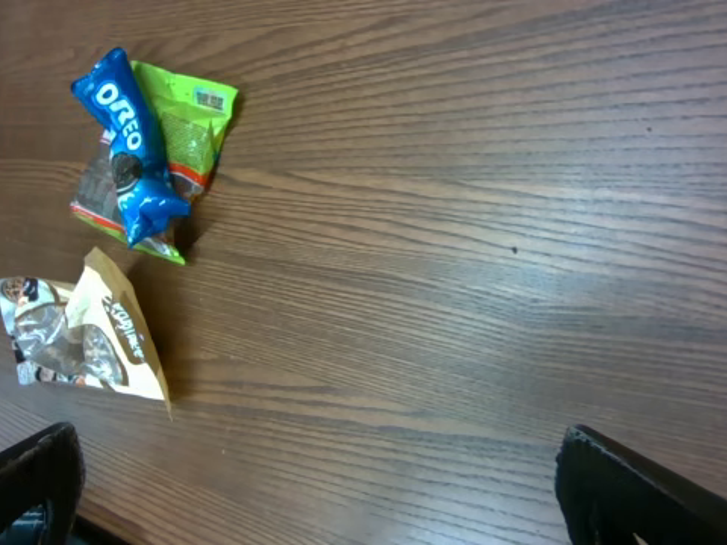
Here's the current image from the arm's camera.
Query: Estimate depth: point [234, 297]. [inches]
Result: Around 16.5 in.
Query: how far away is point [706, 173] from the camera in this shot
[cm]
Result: Around 30.0 cm.
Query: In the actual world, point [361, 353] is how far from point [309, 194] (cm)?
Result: Around 13.2 cm.
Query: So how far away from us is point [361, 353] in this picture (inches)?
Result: Around 14.7 in.
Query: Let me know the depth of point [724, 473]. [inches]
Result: Around 11.6 in.
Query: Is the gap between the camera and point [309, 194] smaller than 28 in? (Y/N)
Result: Y.
